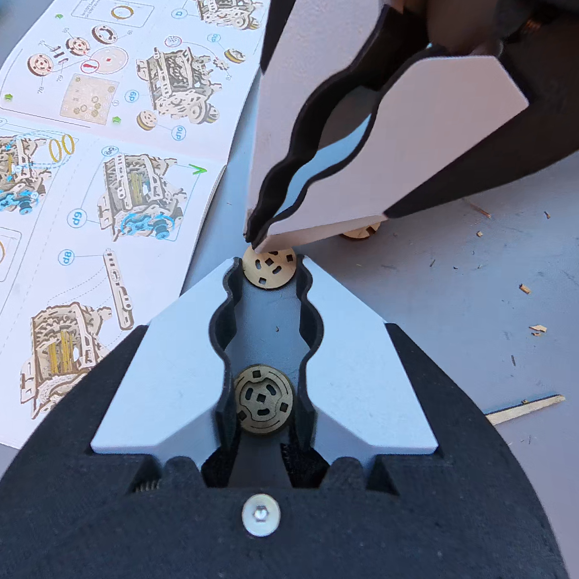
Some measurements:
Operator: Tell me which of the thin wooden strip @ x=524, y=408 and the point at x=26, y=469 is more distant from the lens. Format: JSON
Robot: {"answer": "thin wooden strip @ x=524, y=408"}
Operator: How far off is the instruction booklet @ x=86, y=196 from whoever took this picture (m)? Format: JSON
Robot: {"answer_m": 0.16}
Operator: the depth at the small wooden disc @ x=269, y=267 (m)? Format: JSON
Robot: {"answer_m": 0.15}
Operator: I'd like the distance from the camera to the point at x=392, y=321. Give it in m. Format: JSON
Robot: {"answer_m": 0.15}
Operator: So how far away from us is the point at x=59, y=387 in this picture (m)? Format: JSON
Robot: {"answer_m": 0.14}
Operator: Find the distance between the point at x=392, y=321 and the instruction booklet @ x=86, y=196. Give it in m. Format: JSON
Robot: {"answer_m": 0.16}
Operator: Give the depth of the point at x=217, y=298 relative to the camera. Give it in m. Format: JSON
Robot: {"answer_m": 0.10}
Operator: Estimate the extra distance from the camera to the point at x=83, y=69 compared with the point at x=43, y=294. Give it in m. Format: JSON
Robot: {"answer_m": 0.03}
